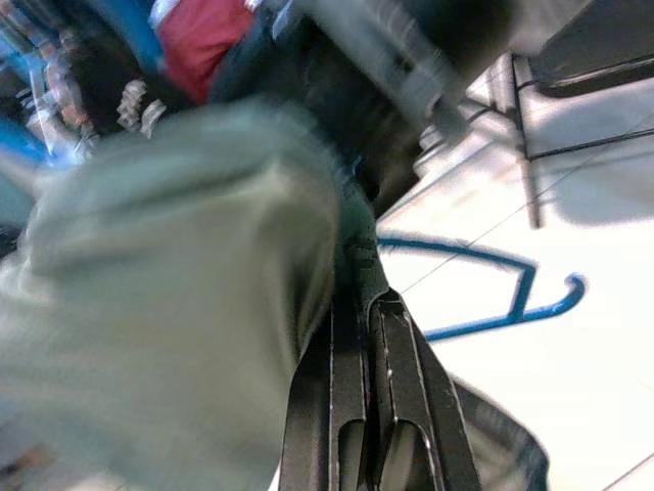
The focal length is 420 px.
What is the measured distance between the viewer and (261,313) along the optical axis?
8.4 centimetres

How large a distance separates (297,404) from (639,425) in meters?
0.828

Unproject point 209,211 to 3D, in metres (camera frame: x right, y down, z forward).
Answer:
(-0.023, -0.006, 0.078)

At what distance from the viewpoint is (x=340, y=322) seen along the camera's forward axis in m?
0.077

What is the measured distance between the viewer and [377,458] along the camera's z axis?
66 millimetres

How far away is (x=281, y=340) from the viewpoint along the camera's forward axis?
8.6 cm

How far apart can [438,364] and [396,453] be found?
0.054 ft

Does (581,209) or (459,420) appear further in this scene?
(581,209)

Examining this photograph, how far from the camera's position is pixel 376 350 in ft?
0.242

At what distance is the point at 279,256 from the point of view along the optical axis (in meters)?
0.079

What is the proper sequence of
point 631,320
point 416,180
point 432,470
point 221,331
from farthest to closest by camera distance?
point 631,320, point 416,180, point 221,331, point 432,470

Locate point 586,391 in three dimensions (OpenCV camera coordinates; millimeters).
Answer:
(447, 261, 727)

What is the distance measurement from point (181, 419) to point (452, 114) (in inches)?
4.07

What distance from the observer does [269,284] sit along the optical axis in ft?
0.267

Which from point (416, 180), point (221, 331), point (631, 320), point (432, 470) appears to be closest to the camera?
point (432, 470)

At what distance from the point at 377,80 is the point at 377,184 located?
1.19 inches

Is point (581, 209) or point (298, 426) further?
point (581, 209)

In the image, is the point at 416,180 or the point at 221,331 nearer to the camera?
the point at 221,331

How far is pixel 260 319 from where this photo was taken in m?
0.085

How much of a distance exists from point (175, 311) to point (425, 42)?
0.085 meters

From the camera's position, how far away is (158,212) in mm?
81

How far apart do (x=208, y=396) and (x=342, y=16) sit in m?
0.094

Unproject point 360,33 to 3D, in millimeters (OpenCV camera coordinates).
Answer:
(7, -49, 97)
